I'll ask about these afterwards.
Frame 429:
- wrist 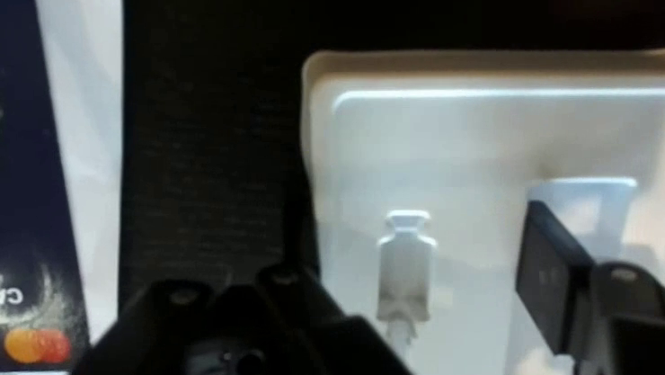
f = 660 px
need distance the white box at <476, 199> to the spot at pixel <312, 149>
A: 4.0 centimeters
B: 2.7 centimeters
A
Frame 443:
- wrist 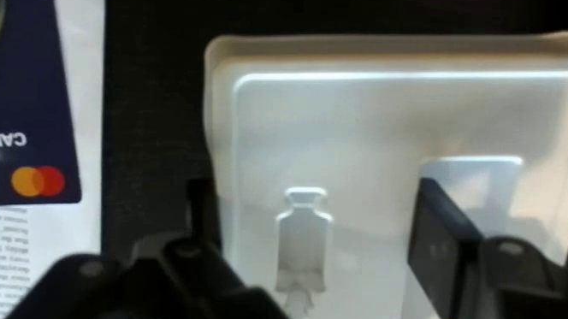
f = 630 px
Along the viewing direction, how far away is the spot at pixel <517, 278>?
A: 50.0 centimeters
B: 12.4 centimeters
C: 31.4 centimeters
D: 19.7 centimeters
B
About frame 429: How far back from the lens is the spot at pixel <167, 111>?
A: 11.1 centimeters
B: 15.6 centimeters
B
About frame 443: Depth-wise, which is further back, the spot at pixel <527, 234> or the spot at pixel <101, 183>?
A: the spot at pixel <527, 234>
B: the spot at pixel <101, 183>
B
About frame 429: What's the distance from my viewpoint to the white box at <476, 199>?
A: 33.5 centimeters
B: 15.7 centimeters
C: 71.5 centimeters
B
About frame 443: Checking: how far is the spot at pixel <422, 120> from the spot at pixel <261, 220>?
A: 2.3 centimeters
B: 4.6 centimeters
B
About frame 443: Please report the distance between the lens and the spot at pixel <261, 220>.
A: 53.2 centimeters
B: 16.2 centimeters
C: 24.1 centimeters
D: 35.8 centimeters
B
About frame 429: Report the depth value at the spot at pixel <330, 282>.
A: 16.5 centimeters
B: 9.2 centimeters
A
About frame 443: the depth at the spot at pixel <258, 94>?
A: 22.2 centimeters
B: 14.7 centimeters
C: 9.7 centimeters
B
